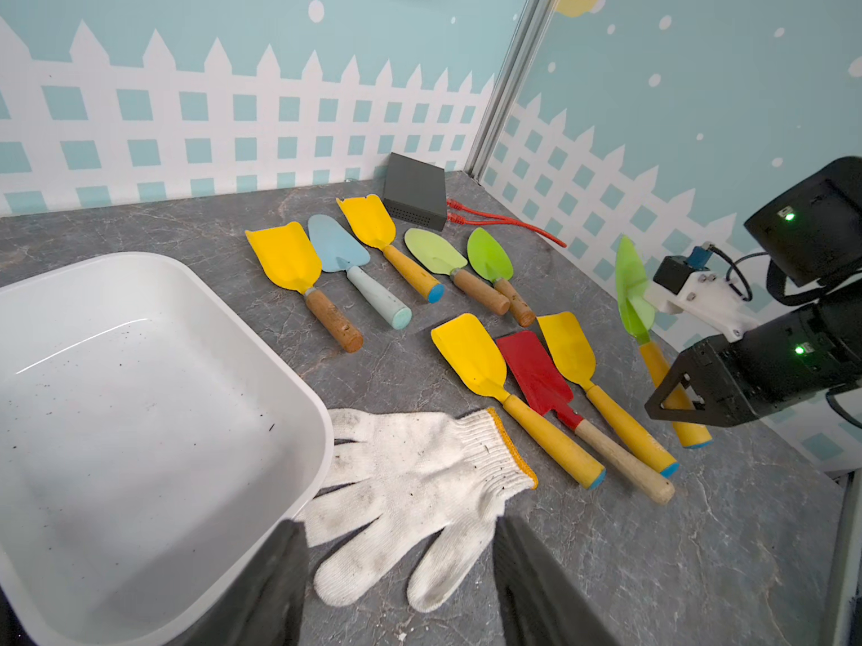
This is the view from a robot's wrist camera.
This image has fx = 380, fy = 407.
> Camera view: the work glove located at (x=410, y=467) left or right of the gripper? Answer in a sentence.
It's right for the work glove located at (x=410, y=467).
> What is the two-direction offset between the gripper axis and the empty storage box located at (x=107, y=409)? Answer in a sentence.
Shift 216mm to the left and 92mm down.
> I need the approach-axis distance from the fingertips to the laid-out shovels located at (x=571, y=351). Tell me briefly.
Estimated 338mm.
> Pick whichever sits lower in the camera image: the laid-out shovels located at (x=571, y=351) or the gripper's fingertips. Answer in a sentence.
In the camera image, the gripper's fingertips appear lower than the laid-out shovels located at (x=571, y=351).
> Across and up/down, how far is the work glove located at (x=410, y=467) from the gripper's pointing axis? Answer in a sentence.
The alignment correction needed for the work glove located at (x=410, y=467) in gripper coordinates is 14mm to the right and 151mm down.
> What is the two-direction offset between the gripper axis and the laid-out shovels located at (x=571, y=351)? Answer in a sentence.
It's 216mm to the right and 145mm down in the gripper's frame.
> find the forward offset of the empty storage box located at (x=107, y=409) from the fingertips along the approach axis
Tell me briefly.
165mm or so.
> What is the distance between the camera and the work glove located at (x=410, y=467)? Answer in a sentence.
Its depth is about 314mm.
